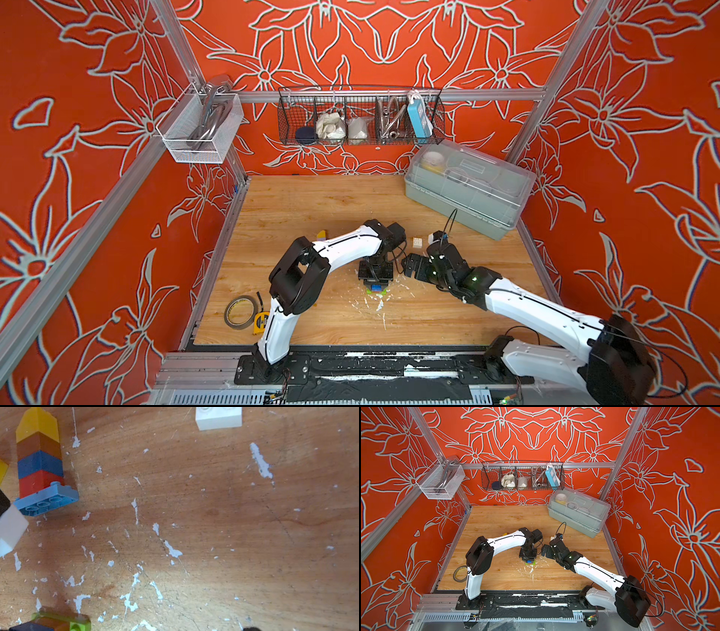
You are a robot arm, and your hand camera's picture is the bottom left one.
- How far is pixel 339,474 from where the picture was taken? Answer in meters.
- The depth of pixel 339,474 is 0.181 m.
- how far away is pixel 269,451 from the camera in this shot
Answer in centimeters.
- The depth of pixel 269,451 is 19.2 cm.
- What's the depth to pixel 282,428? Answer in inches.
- From the viewpoint of this photo, pixel 282,428 is 7.6 in away.
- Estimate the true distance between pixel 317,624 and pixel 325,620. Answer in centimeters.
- The vector from pixel 317,624 to pixel 325,620 has a length of 0.5 cm.
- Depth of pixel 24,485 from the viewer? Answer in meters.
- The distance from the camera to pixel 24,485 is 0.208 m.
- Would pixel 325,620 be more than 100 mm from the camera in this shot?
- yes
